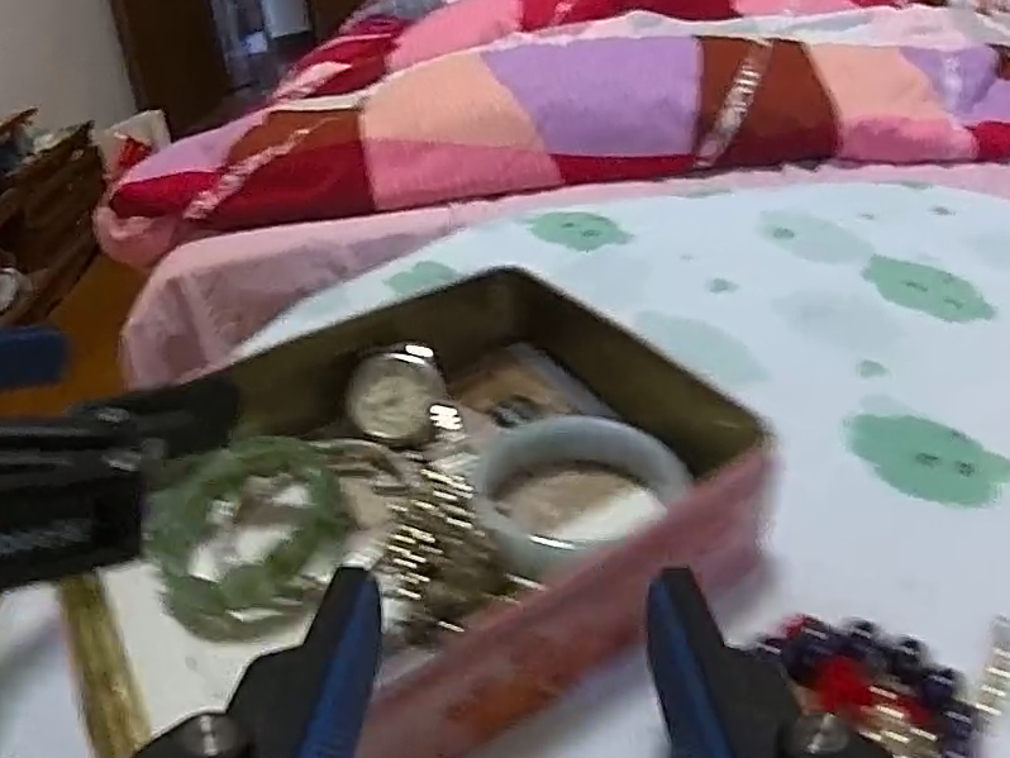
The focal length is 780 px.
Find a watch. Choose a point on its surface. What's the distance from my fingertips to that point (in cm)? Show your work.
Where the fingertips would meet: at (509, 605), depth ≈ 12.9 cm
Watch: at (396, 396), depth ≈ 28.8 cm
Forward = object depth - fingertip depth = 28.8 - 12.9 = 15.9 cm
Right of the fingertips ≈ -4.1 cm
Down from the fingertips ≈ -3.5 cm
Straight-line distance = √(forward² + right² + down²) = √(15.9² + (-4.1)² + (-3.5)²) = 16.8 cm
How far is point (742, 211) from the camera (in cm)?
41.9
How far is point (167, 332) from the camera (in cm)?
88.5
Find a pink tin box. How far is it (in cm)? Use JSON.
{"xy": [590, 656], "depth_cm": 19.8}
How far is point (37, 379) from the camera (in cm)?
20.9
